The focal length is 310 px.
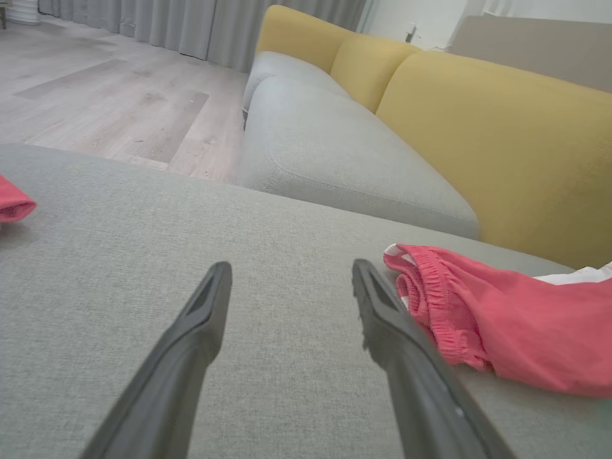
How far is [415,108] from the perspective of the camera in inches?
50.81

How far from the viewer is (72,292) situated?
7.87 inches

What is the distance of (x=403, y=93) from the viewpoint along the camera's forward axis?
55.79 inches

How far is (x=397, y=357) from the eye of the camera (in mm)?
74

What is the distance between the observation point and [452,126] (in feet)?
3.428

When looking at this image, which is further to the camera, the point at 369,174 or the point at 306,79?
the point at 306,79

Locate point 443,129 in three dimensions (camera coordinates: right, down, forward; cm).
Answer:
(46.3, -33.9, 108.5)

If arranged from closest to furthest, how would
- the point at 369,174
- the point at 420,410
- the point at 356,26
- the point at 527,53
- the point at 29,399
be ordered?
the point at 420,410, the point at 29,399, the point at 369,174, the point at 527,53, the point at 356,26

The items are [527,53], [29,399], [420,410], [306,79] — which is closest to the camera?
[420,410]

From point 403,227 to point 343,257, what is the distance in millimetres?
185

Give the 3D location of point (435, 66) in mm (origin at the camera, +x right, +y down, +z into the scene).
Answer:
(504, -635, 1250)

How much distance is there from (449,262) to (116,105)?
1.736 m

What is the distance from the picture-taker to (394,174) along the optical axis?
74.4cm

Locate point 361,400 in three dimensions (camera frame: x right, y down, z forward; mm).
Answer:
(38, 115, 205)

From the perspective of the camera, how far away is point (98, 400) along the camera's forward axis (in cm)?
15.5

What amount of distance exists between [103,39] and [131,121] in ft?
6.535

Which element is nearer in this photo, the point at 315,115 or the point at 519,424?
the point at 519,424

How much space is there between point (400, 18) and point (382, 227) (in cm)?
253.8

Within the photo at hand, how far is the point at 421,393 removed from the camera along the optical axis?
6.3 cm

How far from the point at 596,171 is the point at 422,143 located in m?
0.586

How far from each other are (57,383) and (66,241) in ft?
0.404

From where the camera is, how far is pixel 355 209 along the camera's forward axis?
667 millimetres

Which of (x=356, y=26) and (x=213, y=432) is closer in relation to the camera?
(x=213, y=432)
